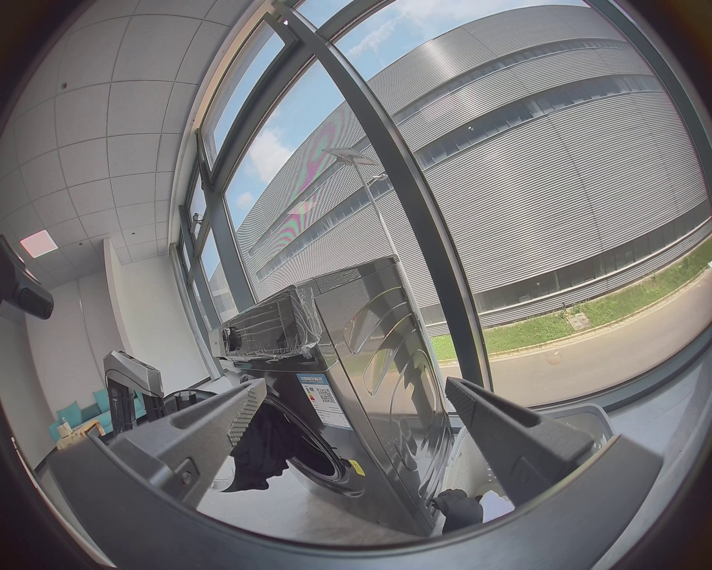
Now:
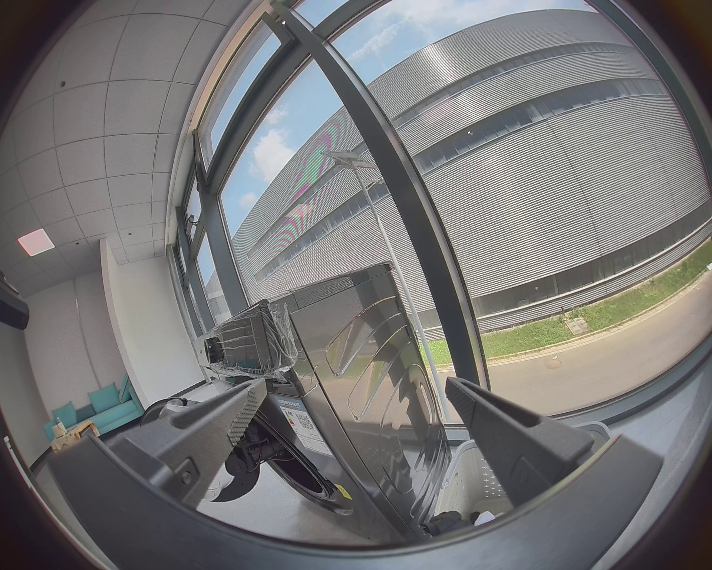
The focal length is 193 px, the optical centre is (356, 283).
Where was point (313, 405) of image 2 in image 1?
[335, 378]
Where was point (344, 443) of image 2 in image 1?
[359, 417]
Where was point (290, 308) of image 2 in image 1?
[314, 292]
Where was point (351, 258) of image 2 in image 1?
[358, 253]
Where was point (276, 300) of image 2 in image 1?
[300, 285]
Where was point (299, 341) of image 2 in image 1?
[322, 321]
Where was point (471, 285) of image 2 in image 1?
[473, 280]
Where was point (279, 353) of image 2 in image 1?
[306, 331]
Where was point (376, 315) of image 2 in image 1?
[383, 305]
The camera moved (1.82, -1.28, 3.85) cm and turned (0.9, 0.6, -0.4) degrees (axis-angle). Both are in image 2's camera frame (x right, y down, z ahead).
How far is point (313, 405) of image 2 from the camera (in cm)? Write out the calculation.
Same point in image 1: (335, 378)
Lens distortion: too large to triangulate
Depth by eye ~ 21.3 cm
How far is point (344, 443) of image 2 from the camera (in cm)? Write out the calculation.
Same point in image 1: (359, 417)
Lens distortion: too large to triangulate
Depth by eye ~ 23.6 cm
